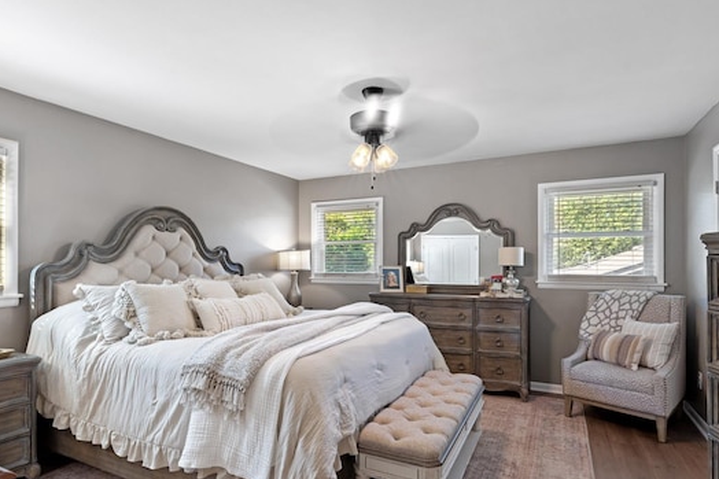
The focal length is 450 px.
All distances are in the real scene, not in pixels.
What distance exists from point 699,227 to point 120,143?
478cm

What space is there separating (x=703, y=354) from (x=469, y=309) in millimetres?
1851

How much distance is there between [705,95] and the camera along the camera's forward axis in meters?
3.07

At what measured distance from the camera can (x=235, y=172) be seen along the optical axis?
16.1 feet

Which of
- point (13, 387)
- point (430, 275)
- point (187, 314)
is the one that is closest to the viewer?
point (13, 387)

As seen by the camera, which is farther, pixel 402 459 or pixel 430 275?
pixel 430 275

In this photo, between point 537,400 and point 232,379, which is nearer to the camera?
point 232,379

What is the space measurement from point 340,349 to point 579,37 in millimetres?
2027

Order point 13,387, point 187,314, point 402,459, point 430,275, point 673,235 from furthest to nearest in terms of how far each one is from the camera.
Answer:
1. point 430,275
2. point 673,235
3. point 187,314
4. point 13,387
5. point 402,459

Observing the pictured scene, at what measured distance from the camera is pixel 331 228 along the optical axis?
581cm

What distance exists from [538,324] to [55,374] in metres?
4.19

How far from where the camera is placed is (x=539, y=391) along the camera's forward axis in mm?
4571

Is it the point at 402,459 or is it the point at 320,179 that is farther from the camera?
the point at 320,179

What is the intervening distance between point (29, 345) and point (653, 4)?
3.98 meters

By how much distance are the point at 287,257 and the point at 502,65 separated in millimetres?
3480

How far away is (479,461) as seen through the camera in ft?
9.73

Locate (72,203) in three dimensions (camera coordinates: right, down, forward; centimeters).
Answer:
(-215, -27, 326)

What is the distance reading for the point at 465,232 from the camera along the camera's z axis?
4988 mm

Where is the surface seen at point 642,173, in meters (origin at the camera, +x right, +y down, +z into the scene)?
(2.66, -0.62, 4.26)

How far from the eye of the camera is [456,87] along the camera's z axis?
289 centimetres

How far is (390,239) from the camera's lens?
5421 millimetres

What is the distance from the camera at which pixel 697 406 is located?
367 centimetres

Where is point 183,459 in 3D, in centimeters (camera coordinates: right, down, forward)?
(-86, 106, 215)
